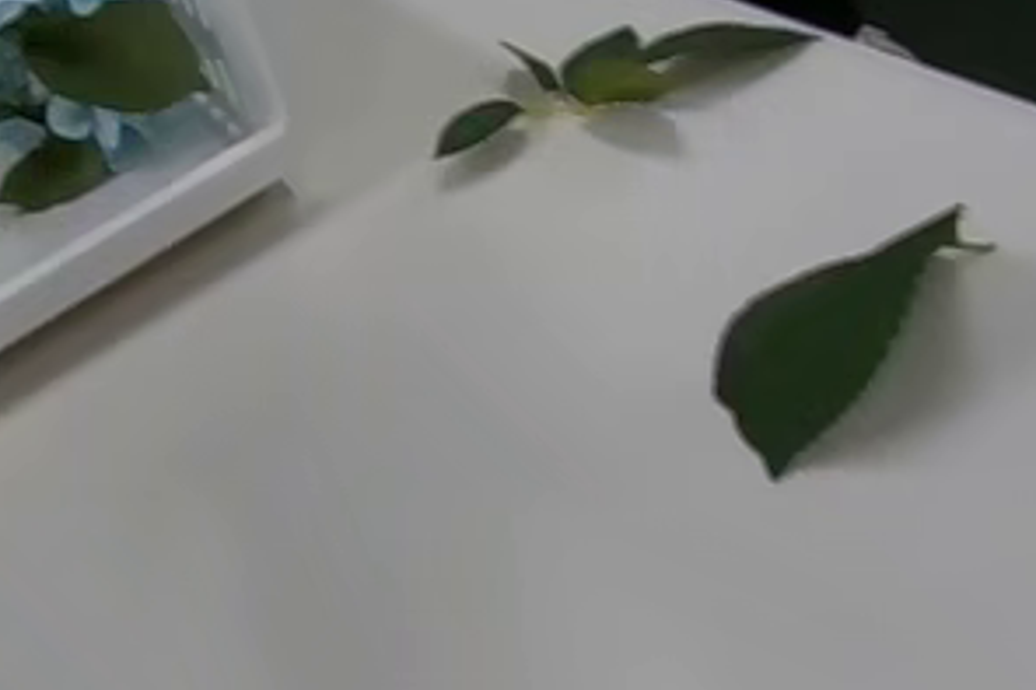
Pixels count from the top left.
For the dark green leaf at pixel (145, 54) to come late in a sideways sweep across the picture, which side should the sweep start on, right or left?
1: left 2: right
2
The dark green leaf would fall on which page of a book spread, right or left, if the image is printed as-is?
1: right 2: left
2
